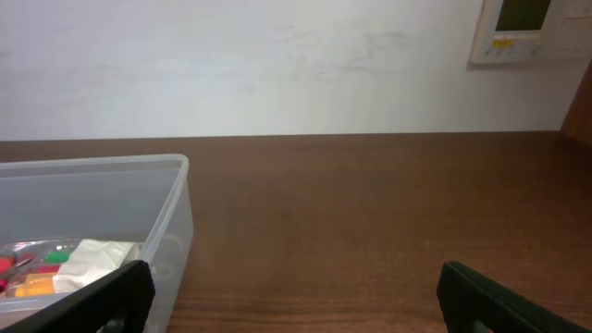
Input: Camera distance of the surface at (464, 88) in mm?
Output: 594 mm.
Input: What's the distance to the wall panel near (523, 27) from the camera position in mm?
Output: 529 mm.
Input: what is distance between the surface at (170, 48) and the wall panel near (523, 27)
(in mm)
Output: 639 mm.
Input: i need the depth for the surface at (551, 289)
(in mm)
Output: 291 mm.
Input: Checking: how far is the surface at (381, 237) from my camera right now in mm?
Output: 359 mm.
